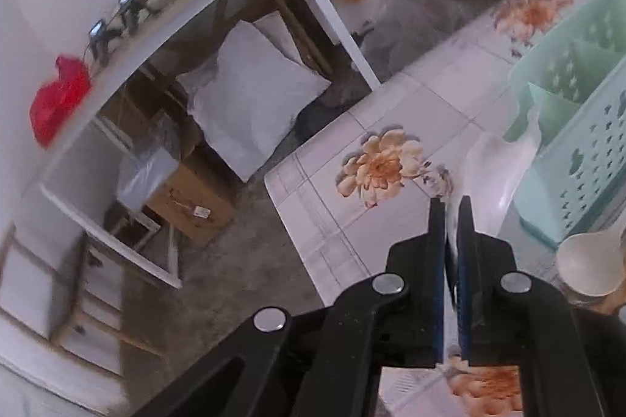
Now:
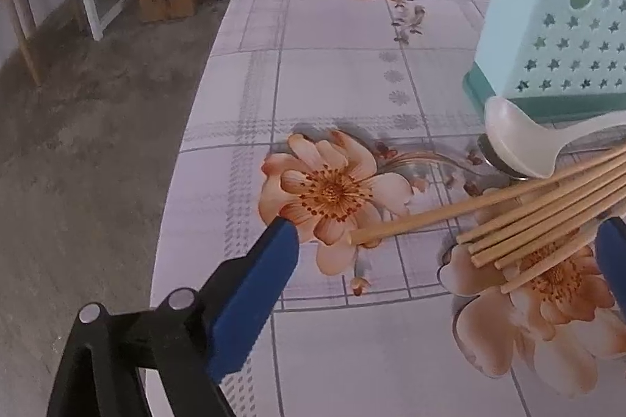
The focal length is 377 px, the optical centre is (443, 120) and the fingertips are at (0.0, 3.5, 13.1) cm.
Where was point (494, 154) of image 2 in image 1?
[581, 293]
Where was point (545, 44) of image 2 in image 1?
[569, 201]
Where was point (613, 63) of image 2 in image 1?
[621, 146]
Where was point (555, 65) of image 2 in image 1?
[582, 197]
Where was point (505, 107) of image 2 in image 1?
[569, 261]
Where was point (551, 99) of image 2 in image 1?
[593, 206]
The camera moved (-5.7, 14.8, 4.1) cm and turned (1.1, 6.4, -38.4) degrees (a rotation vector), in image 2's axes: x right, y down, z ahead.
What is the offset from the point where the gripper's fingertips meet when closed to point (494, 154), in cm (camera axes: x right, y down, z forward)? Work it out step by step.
Same point in image 1: (581, 293)
Lens distortion: too large to triangulate
Estimated depth: about 21.8 cm
Right of the camera = (x - centre x) * depth / focal length = (494 - 443) * 21.8 / 377 = 2.9 cm
Down from the camera = (y - centre y) * depth / focal length = (154 - 120) * 21.8 / 377 = 2.0 cm
From the fingertips = (right, down, depth) - fingertips = (2.9, 2.0, 21.8) - (0.0, 3.5, 13.1) = (2.9, -1.5, 8.7) cm
Between the fingers? no
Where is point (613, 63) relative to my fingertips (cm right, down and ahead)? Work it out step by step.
Same point in image 1: (621, 146)
Lens distortion: too large to triangulate
Estimated depth: about 26.4 cm
Right of the camera: about 13.0 cm
Down from the camera: about -4.3 cm
From the fingertips = (right, down, depth) - fingertips = (13.0, -4.3, 26.4) - (0.0, 3.5, 13.1) = (13.0, -7.8, 13.3) cm
Between the fingers? no
